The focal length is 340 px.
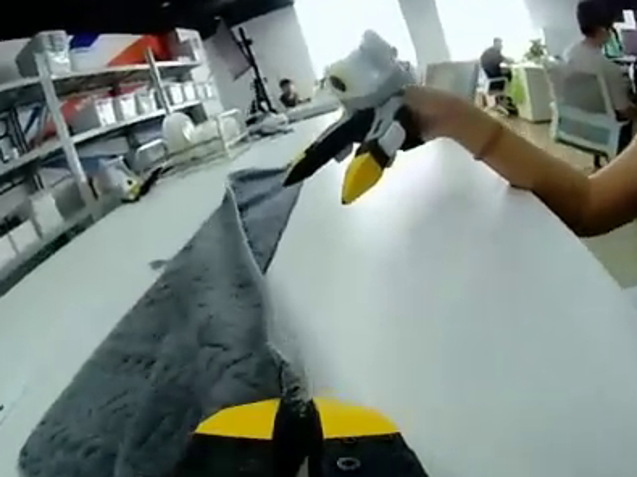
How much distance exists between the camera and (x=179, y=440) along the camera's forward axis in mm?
156

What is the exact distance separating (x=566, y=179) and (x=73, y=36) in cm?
437.0

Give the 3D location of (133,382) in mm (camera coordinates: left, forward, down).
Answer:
(136, 209, 107)

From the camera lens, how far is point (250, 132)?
65.84 inches

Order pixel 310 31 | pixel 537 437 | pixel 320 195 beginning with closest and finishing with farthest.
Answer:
pixel 537 437 < pixel 320 195 < pixel 310 31

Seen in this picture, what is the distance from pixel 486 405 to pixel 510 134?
0.33 m

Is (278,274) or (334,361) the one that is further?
(278,274)

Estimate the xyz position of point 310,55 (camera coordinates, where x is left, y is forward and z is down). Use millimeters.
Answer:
(99, 5715, -3405)

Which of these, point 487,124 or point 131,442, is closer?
point 131,442

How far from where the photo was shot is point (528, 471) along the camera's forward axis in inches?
4.24

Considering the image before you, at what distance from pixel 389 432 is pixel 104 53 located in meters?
4.65

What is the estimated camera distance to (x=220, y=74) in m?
5.47

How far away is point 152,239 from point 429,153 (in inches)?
21.48

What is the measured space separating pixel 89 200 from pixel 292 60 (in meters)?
4.96

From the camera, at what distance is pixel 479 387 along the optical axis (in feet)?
0.54

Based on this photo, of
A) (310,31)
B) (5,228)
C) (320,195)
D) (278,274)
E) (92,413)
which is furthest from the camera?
(310,31)

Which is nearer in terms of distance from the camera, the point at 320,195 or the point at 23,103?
the point at 320,195

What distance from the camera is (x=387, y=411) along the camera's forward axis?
16.9 cm

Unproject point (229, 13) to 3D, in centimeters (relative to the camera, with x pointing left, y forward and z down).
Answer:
(153.1, 511.0, -413.4)

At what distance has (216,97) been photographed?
15.707 ft

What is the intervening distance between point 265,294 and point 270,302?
1.2cm

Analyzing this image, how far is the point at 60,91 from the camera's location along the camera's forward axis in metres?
2.21

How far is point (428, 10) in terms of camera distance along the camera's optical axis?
4.80 m
